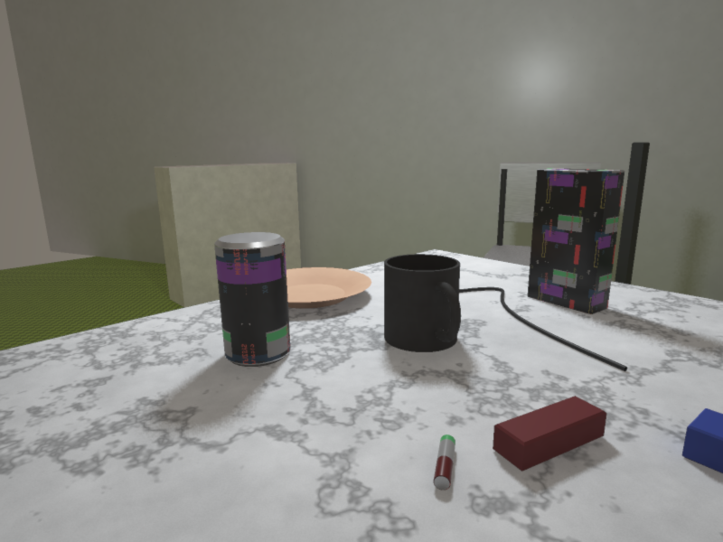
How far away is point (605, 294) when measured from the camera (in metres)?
0.59

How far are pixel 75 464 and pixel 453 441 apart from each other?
0.26 metres

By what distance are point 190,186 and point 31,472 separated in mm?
2634

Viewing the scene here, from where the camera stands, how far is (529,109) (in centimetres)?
258.1

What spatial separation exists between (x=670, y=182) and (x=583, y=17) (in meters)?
0.94

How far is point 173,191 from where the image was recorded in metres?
2.69

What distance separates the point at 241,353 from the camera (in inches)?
17.65

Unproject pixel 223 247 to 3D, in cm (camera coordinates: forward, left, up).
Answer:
(42.7, 12.5, 2.1)

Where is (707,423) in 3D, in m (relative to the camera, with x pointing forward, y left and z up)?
(0.310, -0.228, -0.101)

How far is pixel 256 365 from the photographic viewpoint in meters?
0.45

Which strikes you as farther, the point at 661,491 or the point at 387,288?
the point at 387,288

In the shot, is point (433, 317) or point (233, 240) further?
point (433, 317)

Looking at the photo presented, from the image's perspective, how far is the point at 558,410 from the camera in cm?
33.3

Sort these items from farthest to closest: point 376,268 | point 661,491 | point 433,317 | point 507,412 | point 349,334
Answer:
point 376,268
point 349,334
point 433,317
point 507,412
point 661,491

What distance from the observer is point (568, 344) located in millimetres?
488

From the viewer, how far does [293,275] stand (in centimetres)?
73.1

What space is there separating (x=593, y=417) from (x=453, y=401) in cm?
10.5
